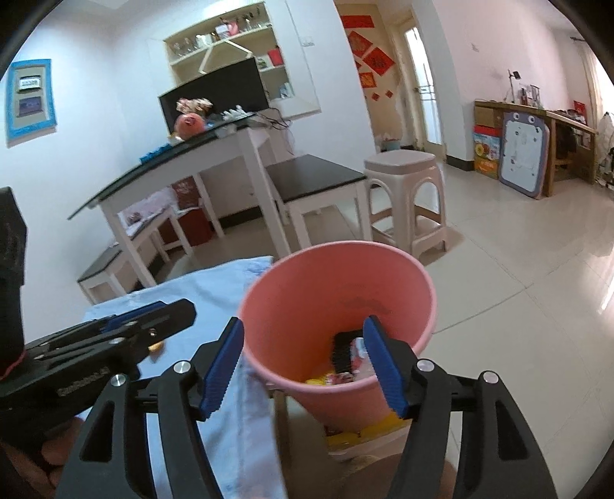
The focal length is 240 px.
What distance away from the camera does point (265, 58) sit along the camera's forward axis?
131.5cm

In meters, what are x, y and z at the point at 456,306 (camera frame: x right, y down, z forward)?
(0.572, 0.174, 0.754)

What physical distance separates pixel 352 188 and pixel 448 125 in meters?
2.007

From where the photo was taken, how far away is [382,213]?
1.190m

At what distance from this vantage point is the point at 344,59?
4.285 feet

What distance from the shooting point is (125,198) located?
2.072ft

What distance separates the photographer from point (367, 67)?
2.176 metres

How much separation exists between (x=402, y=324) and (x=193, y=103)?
1497 mm

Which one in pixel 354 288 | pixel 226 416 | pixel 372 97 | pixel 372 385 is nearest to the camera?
pixel 372 385

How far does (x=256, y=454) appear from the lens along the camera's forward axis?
0.493 feet

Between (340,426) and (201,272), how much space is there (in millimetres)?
345

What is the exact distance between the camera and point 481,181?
5.222 feet

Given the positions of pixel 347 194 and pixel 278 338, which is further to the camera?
pixel 347 194

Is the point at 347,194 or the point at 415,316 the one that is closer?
the point at 415,316

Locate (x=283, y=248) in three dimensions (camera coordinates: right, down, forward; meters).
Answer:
(-0.076, -0.041, 0.805)

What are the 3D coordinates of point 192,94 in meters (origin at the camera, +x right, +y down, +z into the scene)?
(-0.747, -1.091, 1.139)

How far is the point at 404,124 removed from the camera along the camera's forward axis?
261.4cm

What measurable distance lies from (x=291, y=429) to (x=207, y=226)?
1.693 metres

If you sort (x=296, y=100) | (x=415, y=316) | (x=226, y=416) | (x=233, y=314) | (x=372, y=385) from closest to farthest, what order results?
(x=372, y=385) < (x=226, y=416) < (x=415, y=316) < (x=233, y=314) < (x=296, y=100)

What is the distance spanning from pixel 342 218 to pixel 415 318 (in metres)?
1.367

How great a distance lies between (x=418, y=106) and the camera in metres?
2.356

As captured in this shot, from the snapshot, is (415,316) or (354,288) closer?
(415,316)

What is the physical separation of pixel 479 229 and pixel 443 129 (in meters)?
1.556
